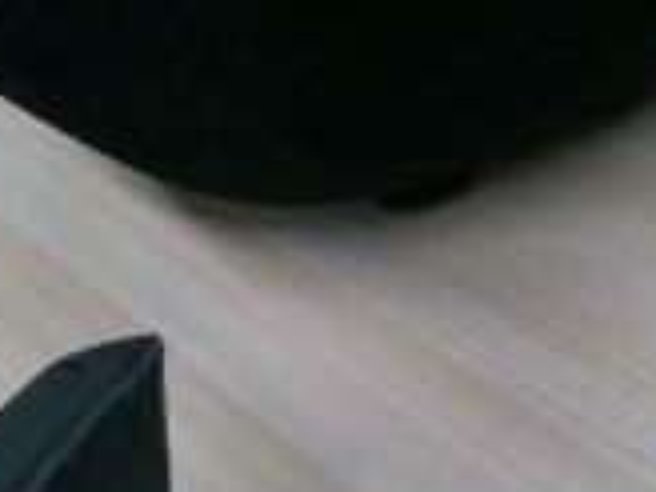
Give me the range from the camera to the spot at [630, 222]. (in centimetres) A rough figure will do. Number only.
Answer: 15
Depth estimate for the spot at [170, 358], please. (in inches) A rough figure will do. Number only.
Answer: 6
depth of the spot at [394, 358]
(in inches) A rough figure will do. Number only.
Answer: 6
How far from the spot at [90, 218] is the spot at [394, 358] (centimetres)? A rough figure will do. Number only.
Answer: 7
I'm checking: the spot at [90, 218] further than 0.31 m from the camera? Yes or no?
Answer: no
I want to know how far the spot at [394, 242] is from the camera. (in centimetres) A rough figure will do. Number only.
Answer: 16
